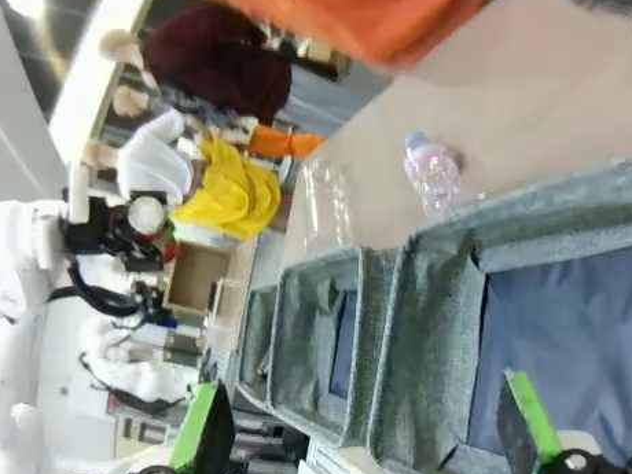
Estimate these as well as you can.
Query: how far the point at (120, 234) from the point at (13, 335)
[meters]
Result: Best guess: 0.250 meters.
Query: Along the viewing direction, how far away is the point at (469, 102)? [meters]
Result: Roughly 0.558 meters from the viewpoint.
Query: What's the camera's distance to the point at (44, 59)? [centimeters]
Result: It's about 450.2 centimeters away.
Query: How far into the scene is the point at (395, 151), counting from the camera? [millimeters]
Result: Around 735 millimeters.
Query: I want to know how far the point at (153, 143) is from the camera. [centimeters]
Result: 251.5 centimeters from the camera.
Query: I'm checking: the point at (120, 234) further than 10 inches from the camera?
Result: Yes
